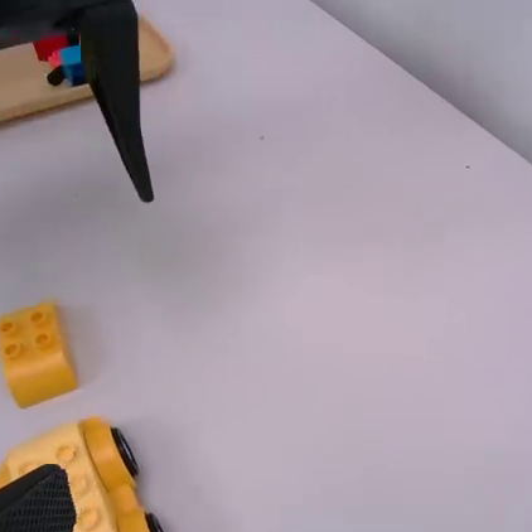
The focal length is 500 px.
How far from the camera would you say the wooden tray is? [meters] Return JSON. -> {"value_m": 0.431}
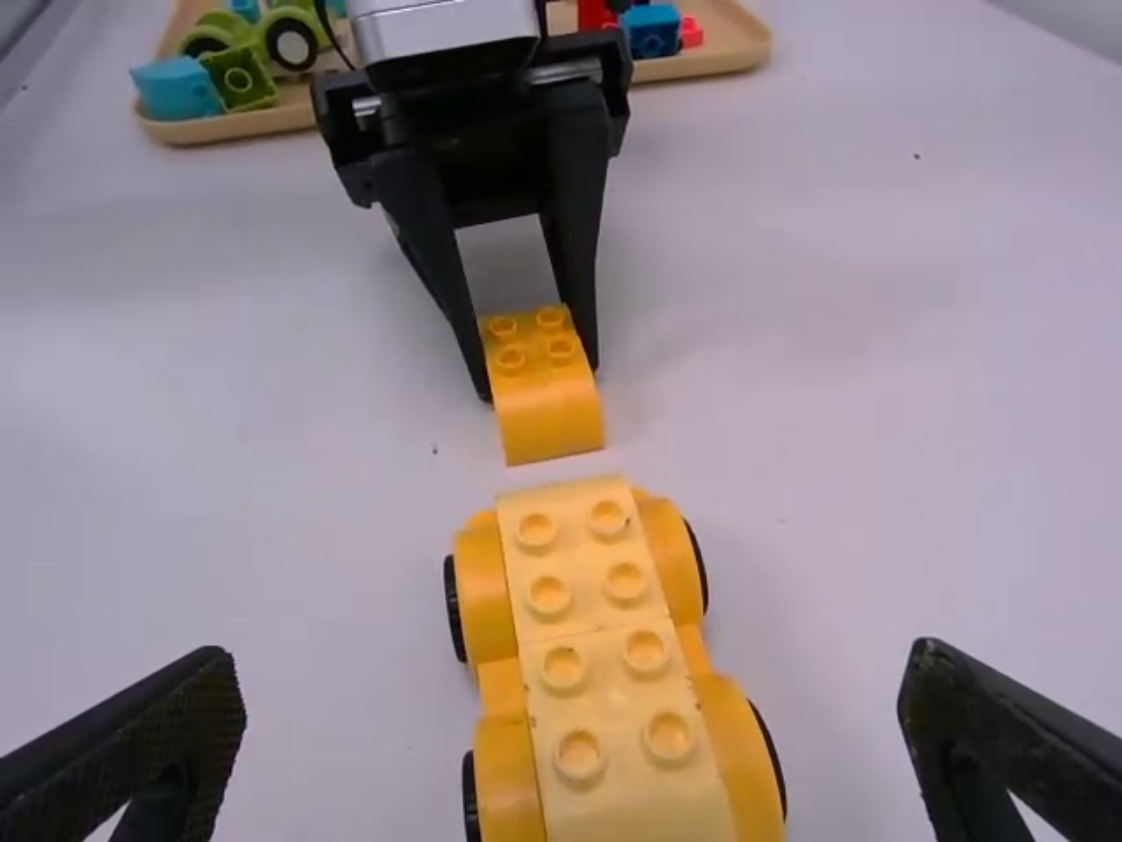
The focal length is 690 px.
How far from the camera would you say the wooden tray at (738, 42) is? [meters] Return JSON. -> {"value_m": 0.437}
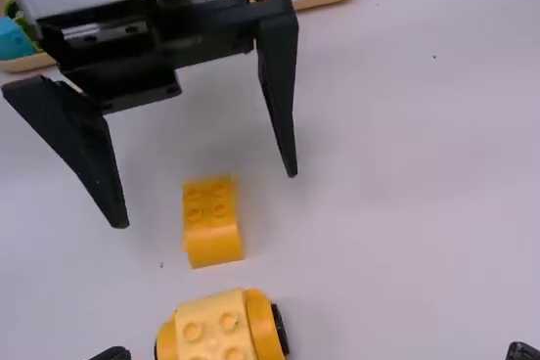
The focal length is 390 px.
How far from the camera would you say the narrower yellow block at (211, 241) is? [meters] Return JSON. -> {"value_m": 0.223}
